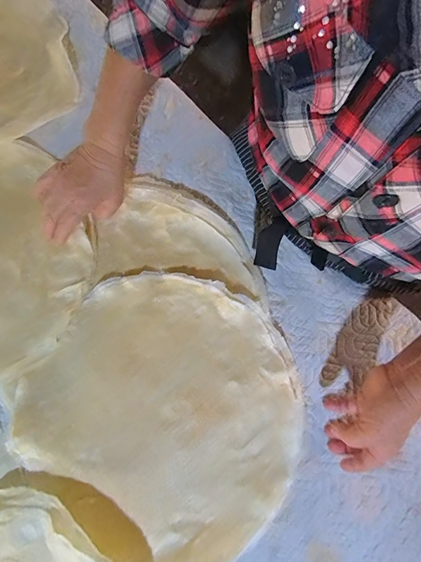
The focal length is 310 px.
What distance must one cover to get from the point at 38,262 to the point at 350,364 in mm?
457

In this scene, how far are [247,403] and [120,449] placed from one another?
0.563 ft

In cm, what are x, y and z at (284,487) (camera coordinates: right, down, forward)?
(9.3, 26.1, 40.1)

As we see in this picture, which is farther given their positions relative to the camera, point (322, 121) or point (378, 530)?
point (378, 530)

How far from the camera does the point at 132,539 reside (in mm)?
390

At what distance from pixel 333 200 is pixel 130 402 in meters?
0.340

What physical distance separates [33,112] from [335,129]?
1.636ft

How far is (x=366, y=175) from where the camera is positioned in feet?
0.664

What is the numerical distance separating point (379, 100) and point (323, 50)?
4.1cm

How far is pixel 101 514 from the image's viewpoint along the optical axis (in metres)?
0.391

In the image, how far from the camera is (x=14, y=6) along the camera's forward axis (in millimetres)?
516

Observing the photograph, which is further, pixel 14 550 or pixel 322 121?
pixel 14 550

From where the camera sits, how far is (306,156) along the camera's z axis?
0.224 m

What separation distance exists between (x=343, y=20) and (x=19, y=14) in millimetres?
618

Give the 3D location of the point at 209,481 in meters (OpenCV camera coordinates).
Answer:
(-0.002, 0.254, 0.401)

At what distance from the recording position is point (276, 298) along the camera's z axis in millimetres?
453

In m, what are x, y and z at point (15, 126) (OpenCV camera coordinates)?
(-0.305, -0.241, 0.487)

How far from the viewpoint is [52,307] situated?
16.83 inches

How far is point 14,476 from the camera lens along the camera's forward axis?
404mm

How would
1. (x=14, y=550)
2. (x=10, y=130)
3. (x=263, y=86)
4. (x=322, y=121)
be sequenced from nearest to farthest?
1. (x=322, y=121)
2. (x=263, y=86)
3. (x=14, y=550)
4. (x=10, y=130)

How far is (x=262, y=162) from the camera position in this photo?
329mm

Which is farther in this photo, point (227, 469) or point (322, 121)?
point (227, 469)

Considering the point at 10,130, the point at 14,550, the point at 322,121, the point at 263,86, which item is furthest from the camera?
the point at 10,130
